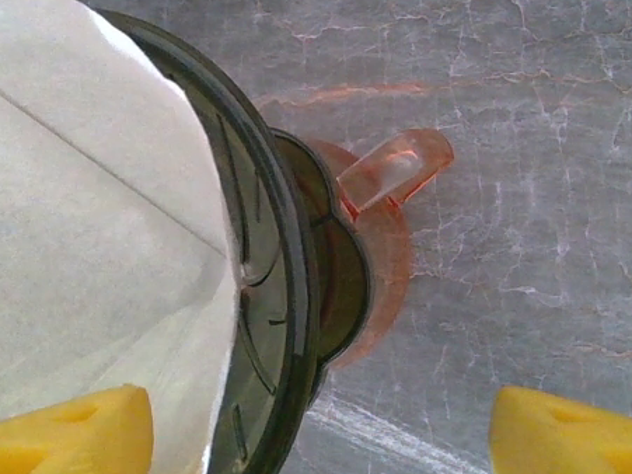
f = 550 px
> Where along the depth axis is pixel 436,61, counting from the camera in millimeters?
Approximately 238 mm
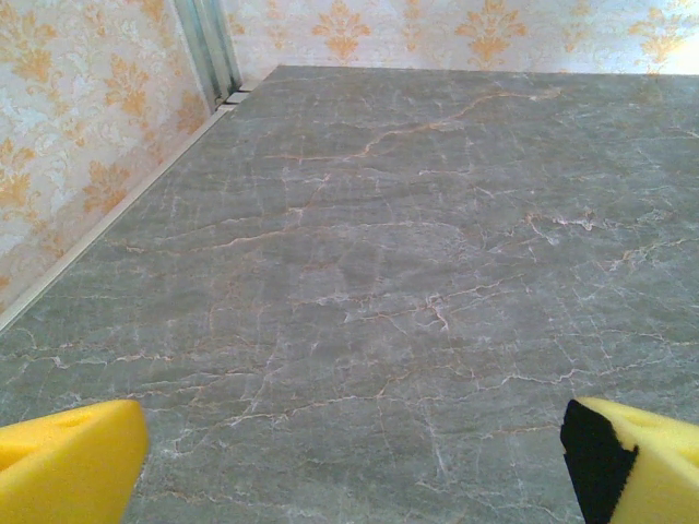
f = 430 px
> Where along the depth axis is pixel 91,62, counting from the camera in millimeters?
Approximately 350 mm
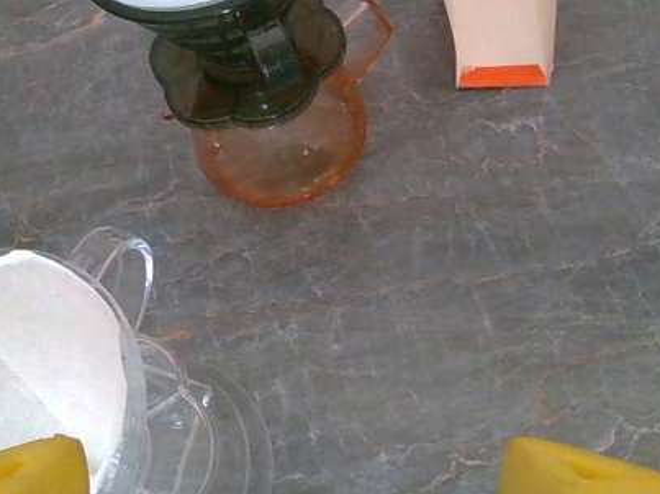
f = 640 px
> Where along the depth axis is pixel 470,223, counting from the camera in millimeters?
Approximately 357 mm
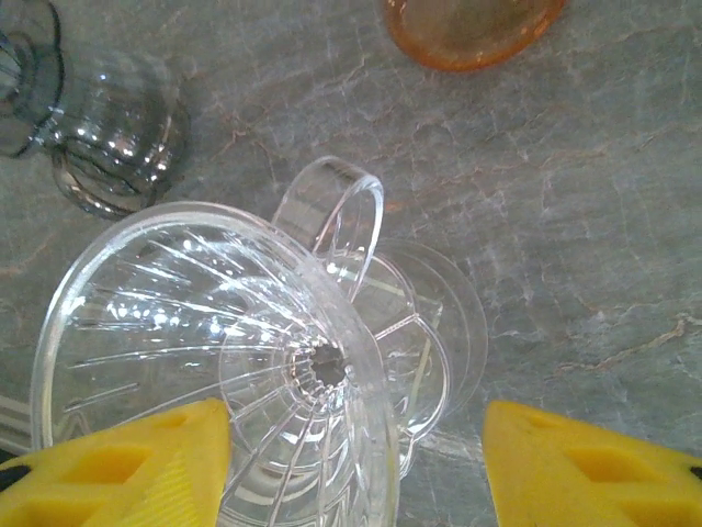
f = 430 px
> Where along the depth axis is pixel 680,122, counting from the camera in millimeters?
Approximately 203 mm
